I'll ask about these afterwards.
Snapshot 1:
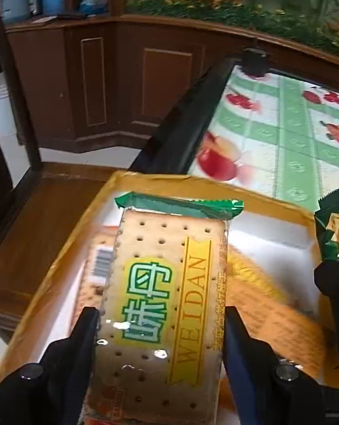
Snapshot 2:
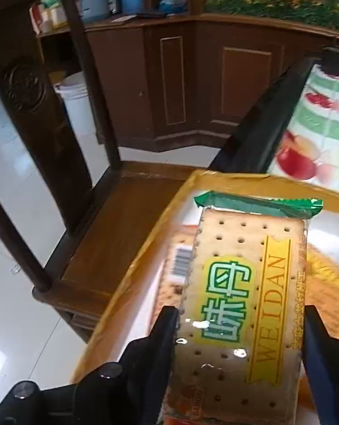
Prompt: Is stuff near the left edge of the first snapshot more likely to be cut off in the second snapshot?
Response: No.

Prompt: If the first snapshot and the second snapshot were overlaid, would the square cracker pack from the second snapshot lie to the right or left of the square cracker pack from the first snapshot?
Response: Right.

